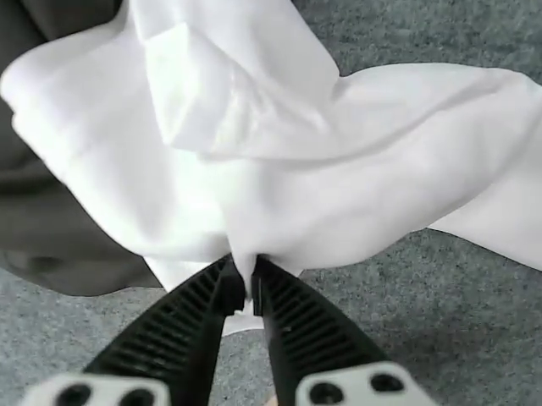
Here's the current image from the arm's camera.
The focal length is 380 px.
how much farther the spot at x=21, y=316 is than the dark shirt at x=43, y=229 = 2.3 in.
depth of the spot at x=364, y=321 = 9.1 in.
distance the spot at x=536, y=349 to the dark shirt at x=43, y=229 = 11.2 in.
